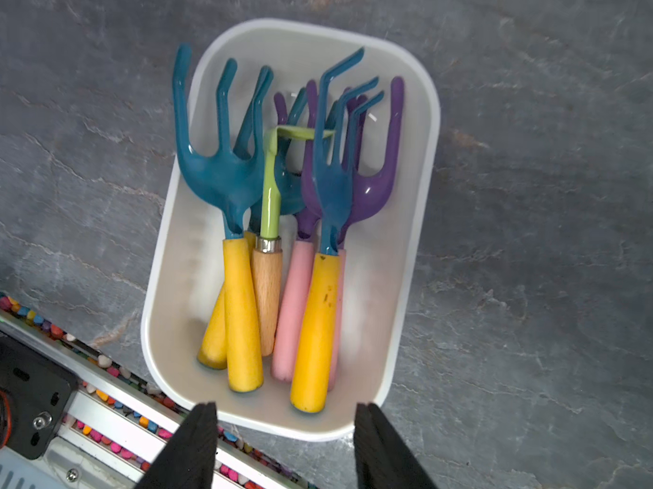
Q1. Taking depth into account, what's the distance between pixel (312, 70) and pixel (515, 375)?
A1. 27.8cm.

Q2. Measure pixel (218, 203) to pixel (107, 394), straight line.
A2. 19.3cm.

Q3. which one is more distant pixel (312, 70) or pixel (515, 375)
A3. Pixel (515, 375).

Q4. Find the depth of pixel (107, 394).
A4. 25.4cm.

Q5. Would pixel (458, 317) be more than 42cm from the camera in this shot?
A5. Nope.

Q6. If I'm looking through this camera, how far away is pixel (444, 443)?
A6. 27.7cm.

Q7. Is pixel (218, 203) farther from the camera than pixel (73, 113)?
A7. Nope.

